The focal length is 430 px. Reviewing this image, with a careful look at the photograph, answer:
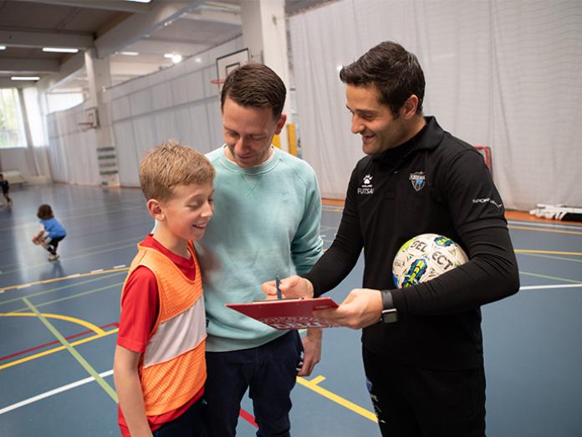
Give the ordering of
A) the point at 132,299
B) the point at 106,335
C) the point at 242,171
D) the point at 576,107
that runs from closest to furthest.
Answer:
the point at 132,299 → the point at 242,171 → the point at 106,335 → the point at 576,107

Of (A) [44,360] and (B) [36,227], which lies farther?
(B) [36,227]

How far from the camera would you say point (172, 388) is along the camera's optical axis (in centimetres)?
148

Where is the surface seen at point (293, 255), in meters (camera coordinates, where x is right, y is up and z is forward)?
(0.01, -0.17, 1.96)

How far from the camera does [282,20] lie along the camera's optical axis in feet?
35.8

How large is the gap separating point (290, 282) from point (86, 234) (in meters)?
9.58

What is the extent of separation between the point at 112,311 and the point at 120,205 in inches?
404

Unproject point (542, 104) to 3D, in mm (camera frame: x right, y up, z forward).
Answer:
(4328, 1966, 7359)

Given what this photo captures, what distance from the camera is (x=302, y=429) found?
266 centimetres

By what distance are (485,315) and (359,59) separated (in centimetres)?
336

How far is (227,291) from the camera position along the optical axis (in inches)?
65.9

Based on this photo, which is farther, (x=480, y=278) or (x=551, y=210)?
(x=551, y=210)

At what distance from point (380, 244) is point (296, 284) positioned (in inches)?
13.0

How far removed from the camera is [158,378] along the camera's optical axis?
57.5 inches

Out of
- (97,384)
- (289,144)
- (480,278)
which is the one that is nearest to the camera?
(480,278)

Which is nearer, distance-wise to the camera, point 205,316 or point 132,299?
point 132,299

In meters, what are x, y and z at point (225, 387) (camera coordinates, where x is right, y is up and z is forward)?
(-0.26, -0.66, 1.68)

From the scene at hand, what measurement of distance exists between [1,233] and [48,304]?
7044 mm

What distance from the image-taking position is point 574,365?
9.91 ft

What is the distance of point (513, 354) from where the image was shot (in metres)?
3.26

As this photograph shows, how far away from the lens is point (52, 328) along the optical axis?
184 inches

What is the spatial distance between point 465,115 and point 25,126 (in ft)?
102

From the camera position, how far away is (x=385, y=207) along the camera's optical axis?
147cm
